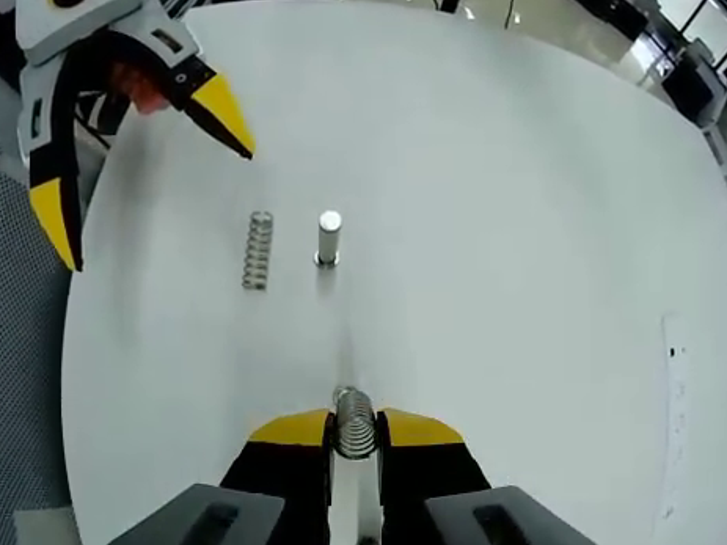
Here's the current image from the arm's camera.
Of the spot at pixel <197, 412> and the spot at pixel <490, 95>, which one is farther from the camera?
the spot at pixel <490, 95>
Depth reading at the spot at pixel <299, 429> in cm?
around 9.3 cm
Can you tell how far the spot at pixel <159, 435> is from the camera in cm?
around 17.0 cm
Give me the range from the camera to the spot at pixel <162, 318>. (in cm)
around 19.6 cm
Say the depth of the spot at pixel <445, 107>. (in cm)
around 29.2 cm
